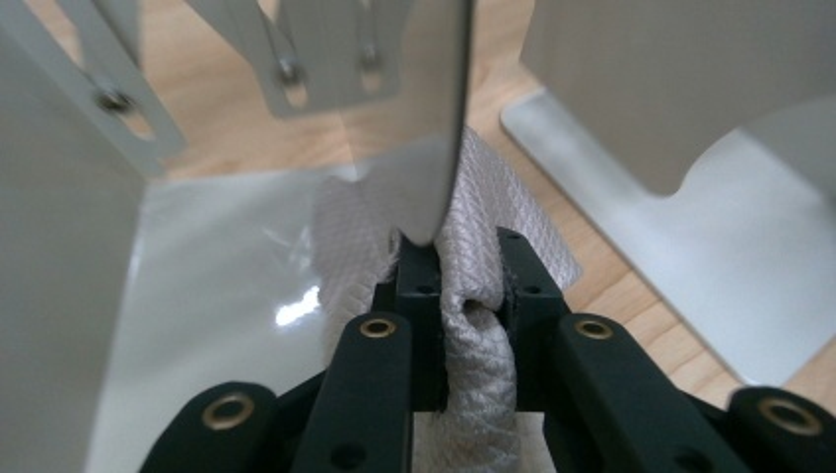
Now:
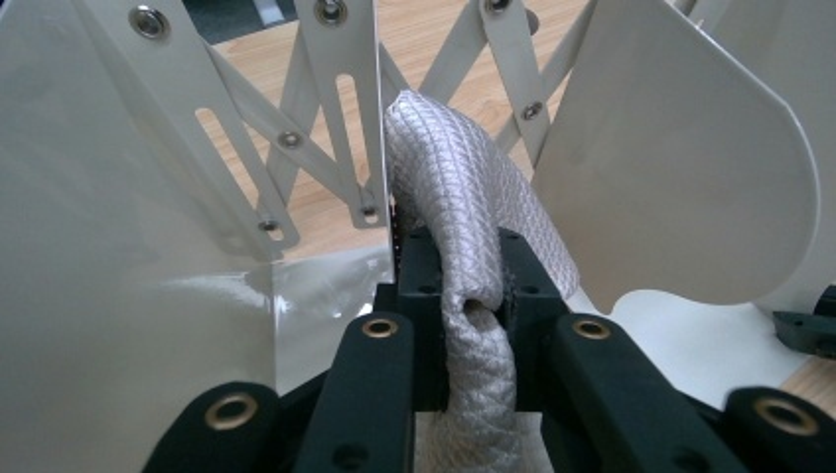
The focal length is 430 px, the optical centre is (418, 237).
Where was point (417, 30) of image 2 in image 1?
out of view
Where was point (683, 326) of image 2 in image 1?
[720, 233]
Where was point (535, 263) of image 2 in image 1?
on the gripper
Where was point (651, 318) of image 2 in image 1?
[676, 223]
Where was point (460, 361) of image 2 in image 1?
moved
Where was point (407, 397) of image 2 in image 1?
on the gripper
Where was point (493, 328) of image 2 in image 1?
moved
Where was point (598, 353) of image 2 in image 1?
on the gripper
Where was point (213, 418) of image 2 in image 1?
on the gripper
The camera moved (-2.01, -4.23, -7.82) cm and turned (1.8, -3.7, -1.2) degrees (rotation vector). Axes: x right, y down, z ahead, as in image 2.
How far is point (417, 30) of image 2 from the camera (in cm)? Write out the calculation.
Match in image 1: out of view, so can't triangulate
Estimated depth ~ 35.3 cm
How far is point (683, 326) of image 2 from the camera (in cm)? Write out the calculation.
Match in image 1: (720, 233)
Lens distortion: small
With the camera's turn undone = (720, 233) rotated by (-1.8, 3.7, 1.2) degrees = (764, 254)
Disparity in x = 764 - 683 = 81 px
Pixels from centre = 764 - 418 = 346 px
Depth = (focal length * move right - pixels from centre * move ahead) / disparity = (430 * (-2.01) - 346 * (-7.82)) / 81 = (-864.3 - (-2705.72)) / 81 = 1841.42 / 81 = 22.7 cm
